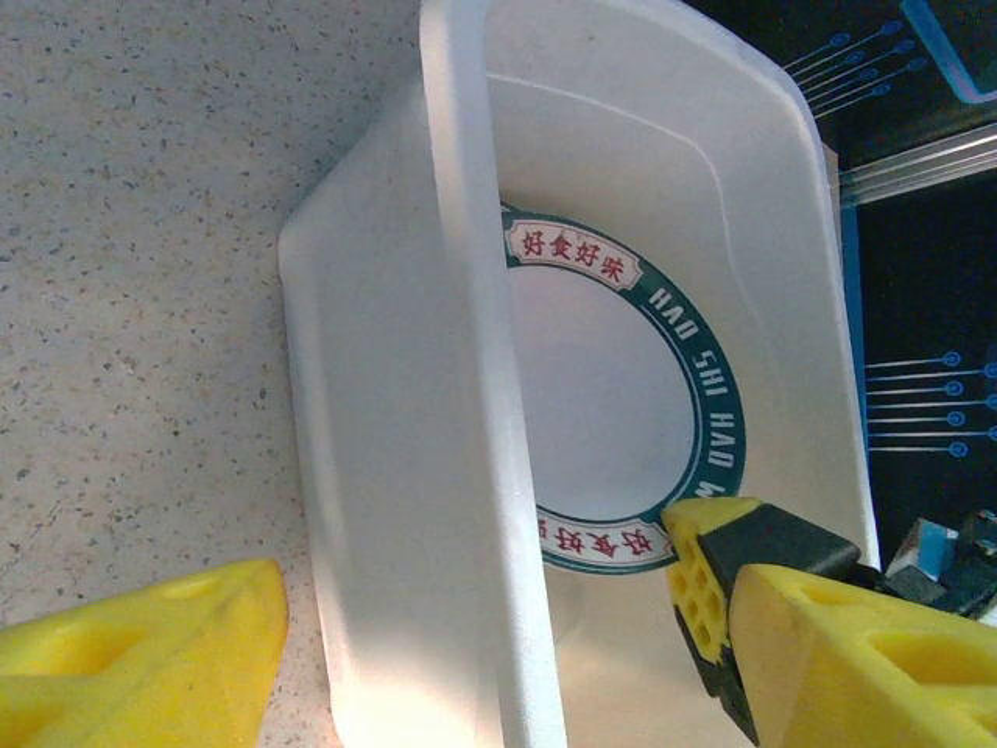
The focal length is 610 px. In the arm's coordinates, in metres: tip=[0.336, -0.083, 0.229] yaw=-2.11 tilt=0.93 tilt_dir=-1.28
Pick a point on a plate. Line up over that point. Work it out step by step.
Plate: pixel (631, 401)
Spot straight below the gripper: (166, 515)
Error right in the picture ~ 0.190 m
Error up in the picture ~ 0.055 m
Picture right, in the arm's axes = (cos(yaw), sin(yaw)) = (cos(-2.11), sin(-2.11)) = (-0.513, -0.858)
Picture up, in the arm's axes = (-sin(yaw), cos(yaw)) = (0.858, -0.513)
Move = error right * picture right + error up * picture up = 0.190 * (-0.513, -0.858) + 0.055 * (0.858, -0.513) = (-0.050, -0.191) m
New position = tip + move = (0.336, -0.083) + (-0.050, -0.191) = (0.286, -0.274) m
Distance to move = sqrt((-0.050)**2 + (-0.191)**2) = 0.197 m
Lined up before the move (within 0.02 m)? 0.197 >= 0.02, so no
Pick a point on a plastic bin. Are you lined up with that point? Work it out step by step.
Plastic bin: pixel (625, 117)
Spot straight below the gripper: (166, 515)
Error right in the picture ~ 0.154 m
Error up in the picture ~ 0.187 m
Picture right, in the arm's axes = (cos(yaw), sin(yaw)) = (cos(-2.11), sin(-2.11)) = (-0.513, -0.858)
Picture up, in the arm's axes = (-sin(yaw), cos(yaw)) = (0.858, -0.513)
Move = error right * picture right + error up * picture up = 0.154 * (-0.513, -0.858) + 0.187 * (0.858, -0.513) = (0.081, -0.228) m
New position = tip + move = (0.336, -0.083) + (0.081, -0.228) = (0.417, -0.311) m
Distance to move = sqrt(0.081**2 + (-0.228)**2) = 0.242 m
Lined up (within 0.02 m)? 0.242 >= 0.02, so no
